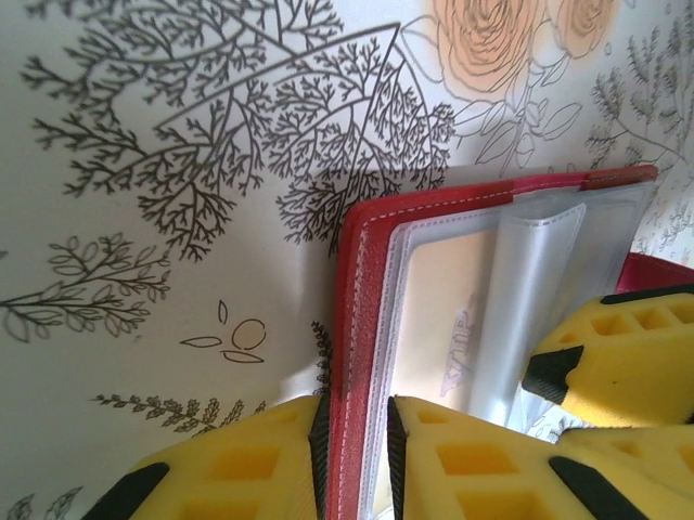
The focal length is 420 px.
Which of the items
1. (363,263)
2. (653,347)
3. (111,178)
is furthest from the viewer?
(653,347)

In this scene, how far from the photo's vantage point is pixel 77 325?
0.066 meters

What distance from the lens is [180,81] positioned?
0.063 meters

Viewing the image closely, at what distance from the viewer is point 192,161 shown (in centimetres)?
6.8

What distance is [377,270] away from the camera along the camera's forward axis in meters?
0.092

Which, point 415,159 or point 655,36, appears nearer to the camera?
point 415,159

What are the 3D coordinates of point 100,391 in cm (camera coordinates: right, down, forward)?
(-4.3, 2.2, 7.2)

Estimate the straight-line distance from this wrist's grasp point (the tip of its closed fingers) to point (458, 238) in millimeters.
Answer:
49

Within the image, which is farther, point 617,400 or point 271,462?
point 617,400

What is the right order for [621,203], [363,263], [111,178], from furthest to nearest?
1. [621,203]
2. [363,263]
3. [111,178]

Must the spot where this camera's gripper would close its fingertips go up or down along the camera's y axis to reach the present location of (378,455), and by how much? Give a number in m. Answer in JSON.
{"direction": "down", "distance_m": 0.021}

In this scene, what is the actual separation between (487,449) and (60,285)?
71 millimetres

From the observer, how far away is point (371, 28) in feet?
0.257

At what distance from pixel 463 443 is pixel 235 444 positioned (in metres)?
0.038

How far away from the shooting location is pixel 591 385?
134mm

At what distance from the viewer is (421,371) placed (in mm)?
119

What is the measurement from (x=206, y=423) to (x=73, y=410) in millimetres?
26

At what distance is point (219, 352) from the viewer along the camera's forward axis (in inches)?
3.29

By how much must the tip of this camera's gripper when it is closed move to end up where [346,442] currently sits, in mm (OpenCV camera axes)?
(-3, 13, 15)

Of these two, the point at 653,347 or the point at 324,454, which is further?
the point at 653,347

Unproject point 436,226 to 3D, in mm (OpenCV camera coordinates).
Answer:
(20, -8, 99)

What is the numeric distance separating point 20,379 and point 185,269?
29 millimetres

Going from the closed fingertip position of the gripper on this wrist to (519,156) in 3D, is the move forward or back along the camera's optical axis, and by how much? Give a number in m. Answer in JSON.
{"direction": "forward", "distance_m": 0.028}

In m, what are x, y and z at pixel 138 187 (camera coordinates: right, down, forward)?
(-0.033, -0.011, 0.064)

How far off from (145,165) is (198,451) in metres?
0.046

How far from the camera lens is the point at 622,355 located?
0.419ft

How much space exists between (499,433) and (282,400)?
49mm
